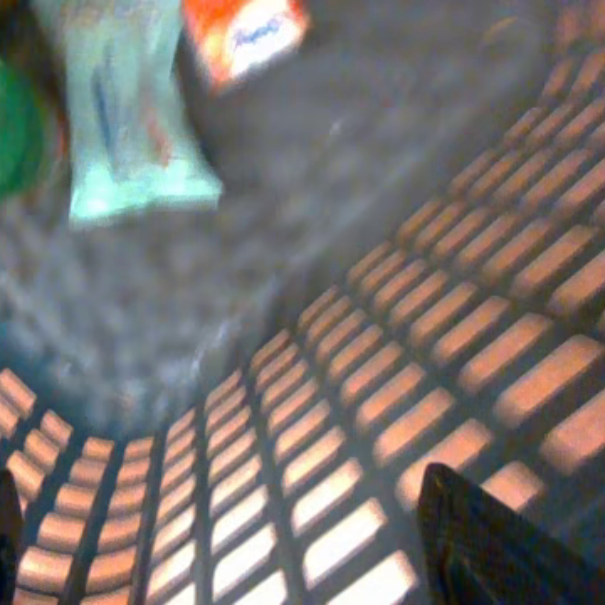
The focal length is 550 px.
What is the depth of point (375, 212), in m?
0.323
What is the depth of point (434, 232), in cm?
28.1
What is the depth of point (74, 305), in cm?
33.7
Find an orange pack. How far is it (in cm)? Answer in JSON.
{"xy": [246, 32], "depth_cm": 28.8}
